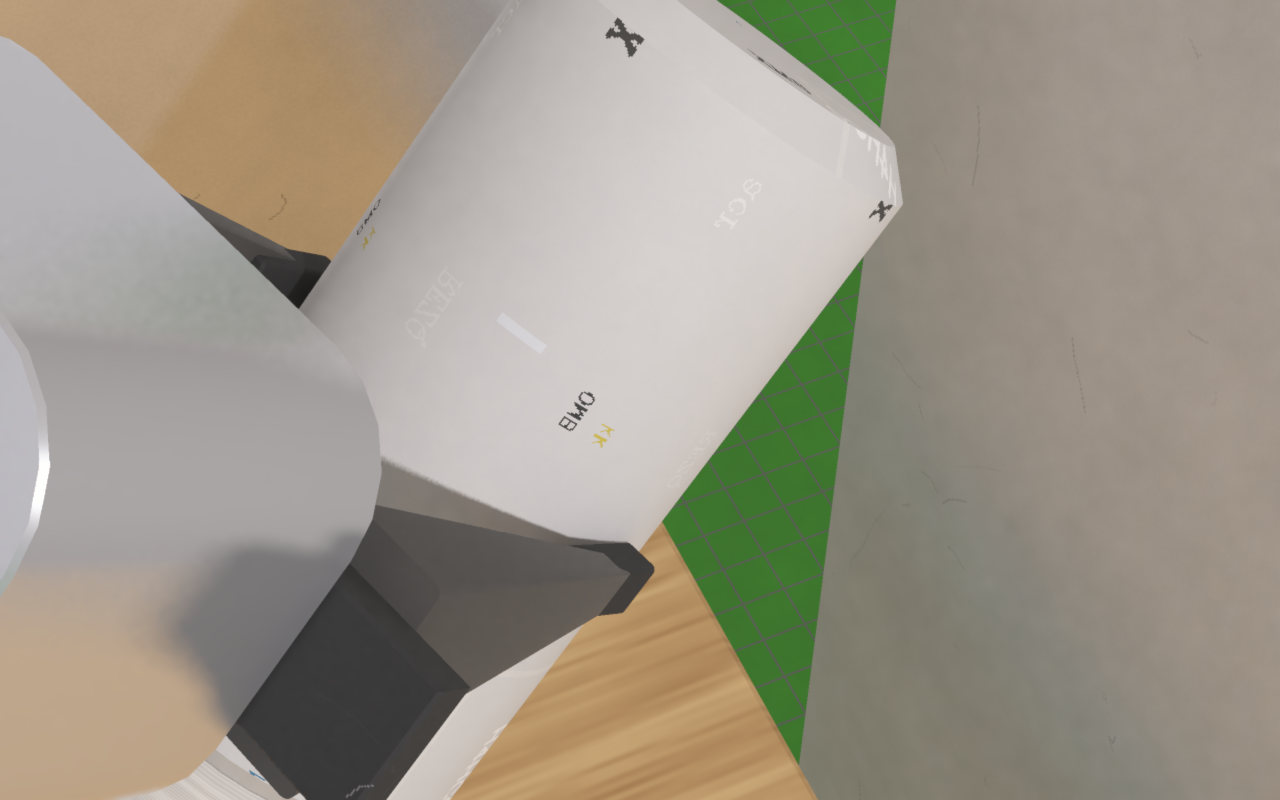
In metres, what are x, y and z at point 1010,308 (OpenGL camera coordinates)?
(0.107, 0.026, -0.586)

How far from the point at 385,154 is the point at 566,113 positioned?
10.17 inches

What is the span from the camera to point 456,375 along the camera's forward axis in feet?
0.905

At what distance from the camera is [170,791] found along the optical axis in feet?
0.974

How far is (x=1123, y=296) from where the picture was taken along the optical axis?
1.717ft

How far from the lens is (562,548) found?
10.55 inches

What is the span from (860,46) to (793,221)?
1.622 meters

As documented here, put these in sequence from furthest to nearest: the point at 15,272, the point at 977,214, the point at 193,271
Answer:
the point at 977,214, the point at 193,271, the point at 15,272

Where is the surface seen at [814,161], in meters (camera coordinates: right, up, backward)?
(0.023, 0.032, -0.268)

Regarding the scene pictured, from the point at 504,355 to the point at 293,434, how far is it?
0.083 m

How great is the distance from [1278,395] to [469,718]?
0.817 ft

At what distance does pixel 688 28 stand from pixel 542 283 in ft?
0.127

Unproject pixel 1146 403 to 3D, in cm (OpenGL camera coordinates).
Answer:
(13.2, -0.1, -53.0)

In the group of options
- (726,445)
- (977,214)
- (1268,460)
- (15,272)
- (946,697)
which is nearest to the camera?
(15,272)

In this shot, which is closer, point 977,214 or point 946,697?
point 977,214

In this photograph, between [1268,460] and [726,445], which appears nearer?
[1268,460]

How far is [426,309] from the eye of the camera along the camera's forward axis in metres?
0.277

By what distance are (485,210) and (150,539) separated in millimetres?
107

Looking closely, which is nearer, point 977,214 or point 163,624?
point 163,624

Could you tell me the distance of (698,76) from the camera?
0.264 meters

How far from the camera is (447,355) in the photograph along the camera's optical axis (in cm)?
27.6

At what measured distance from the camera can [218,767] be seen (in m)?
0.297

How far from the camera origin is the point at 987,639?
683 millimetres
